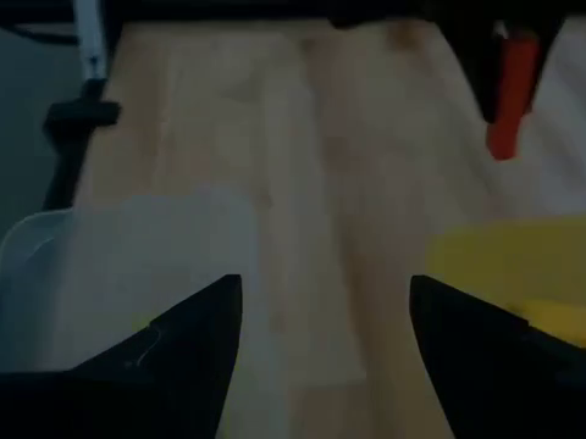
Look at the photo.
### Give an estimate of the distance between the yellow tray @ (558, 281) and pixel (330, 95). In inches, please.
It's about 9.7 in.

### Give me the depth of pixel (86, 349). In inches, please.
The camera is 9.1 in from pixel (86, 349).

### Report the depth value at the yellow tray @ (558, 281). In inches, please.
Its depth is about 10.8 in.

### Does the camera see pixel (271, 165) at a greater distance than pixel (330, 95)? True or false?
False.

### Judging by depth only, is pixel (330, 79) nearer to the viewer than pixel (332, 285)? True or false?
False.

